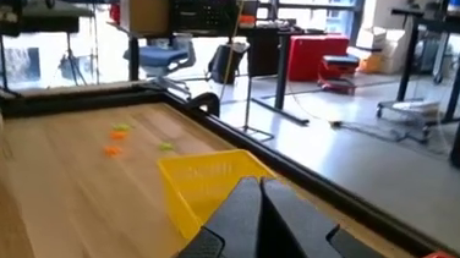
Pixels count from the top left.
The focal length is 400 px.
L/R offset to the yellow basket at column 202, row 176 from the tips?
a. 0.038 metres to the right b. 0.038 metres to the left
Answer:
b
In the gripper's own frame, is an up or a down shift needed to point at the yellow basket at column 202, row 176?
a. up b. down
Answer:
b
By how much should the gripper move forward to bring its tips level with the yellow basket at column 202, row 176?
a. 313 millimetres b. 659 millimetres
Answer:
a
